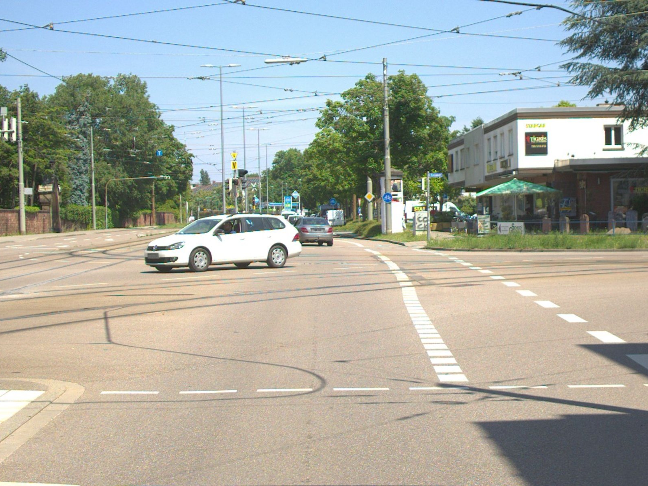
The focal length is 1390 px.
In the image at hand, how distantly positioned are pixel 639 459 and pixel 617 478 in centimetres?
63

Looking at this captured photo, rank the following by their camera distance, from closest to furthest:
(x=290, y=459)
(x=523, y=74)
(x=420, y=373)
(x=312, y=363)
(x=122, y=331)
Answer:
1. (x=290, y=459)
2. (x=420, y=373)
3. (x=312, y=363)
4. (x=122, y=331)
5. (x=523, y=74)

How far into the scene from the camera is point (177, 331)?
707 inches

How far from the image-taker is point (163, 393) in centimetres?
1206

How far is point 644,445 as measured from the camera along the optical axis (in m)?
9.21

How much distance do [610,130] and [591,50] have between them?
9.89 meters

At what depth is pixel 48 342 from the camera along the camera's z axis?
1661 centimetres

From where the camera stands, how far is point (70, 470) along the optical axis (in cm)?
846

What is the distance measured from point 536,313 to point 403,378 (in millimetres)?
7873

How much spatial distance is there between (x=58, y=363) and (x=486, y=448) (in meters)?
6.46

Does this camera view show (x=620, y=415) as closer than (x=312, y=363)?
Yes

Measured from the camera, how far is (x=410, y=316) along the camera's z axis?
20.3 meters

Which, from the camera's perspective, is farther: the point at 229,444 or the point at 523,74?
the point at 523,74

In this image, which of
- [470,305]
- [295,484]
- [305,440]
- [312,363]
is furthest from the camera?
[470,305]

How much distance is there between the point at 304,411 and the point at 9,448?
2.47 metres

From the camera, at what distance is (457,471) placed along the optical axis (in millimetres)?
8319

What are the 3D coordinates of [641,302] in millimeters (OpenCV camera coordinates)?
(5093, 954, 22203)

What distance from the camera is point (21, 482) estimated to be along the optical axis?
26.3 feet

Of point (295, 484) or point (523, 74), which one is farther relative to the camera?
point (523, 74)

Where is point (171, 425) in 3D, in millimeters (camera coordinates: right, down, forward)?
(-1124, 1335, 10249)

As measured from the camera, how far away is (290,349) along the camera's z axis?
1555cm

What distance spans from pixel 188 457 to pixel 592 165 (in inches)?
2575

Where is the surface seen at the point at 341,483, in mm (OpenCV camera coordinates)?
(101, 1384, 8031)
